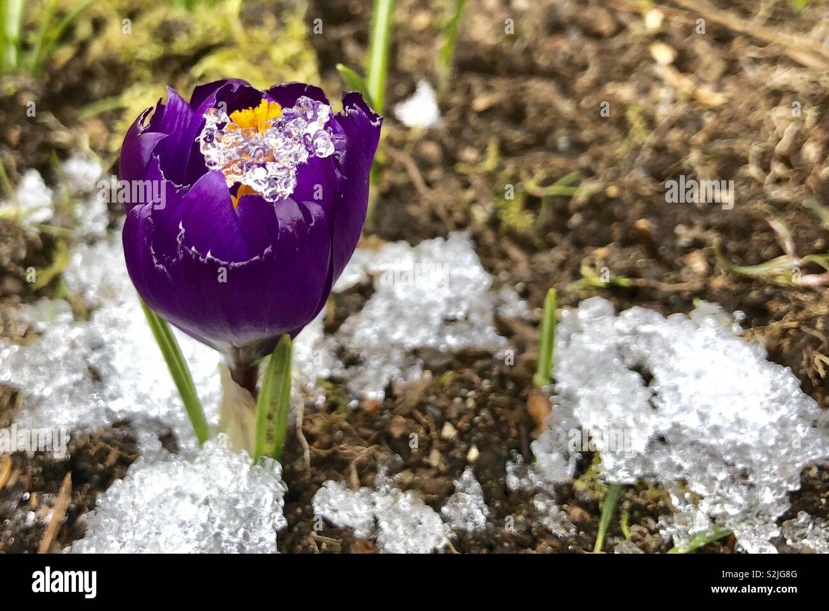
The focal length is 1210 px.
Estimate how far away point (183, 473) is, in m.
0.222
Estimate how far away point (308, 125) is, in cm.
18.7
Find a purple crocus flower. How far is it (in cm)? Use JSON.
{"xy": [245, 209], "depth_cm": 17.9}
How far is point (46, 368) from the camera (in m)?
0.239
